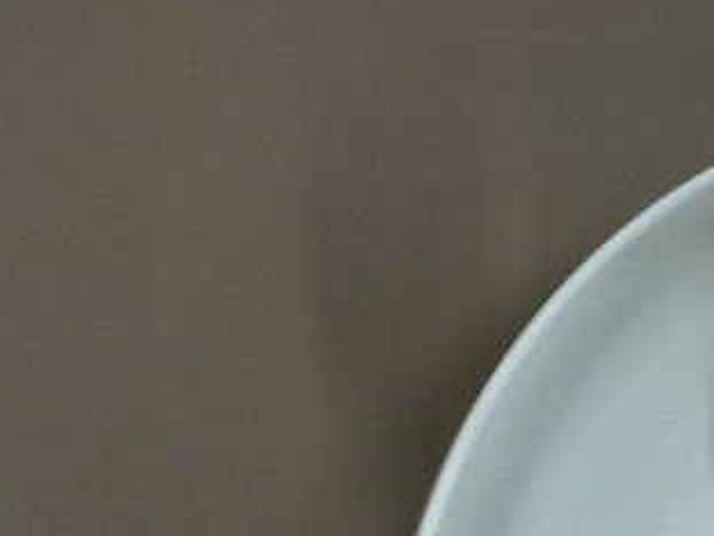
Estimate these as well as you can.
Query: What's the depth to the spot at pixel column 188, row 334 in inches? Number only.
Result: 6.7
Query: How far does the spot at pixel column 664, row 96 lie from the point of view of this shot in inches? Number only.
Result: 7.0
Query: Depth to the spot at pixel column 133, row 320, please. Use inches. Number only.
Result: 6.6
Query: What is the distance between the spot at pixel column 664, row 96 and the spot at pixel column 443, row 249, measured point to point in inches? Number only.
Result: 1.8
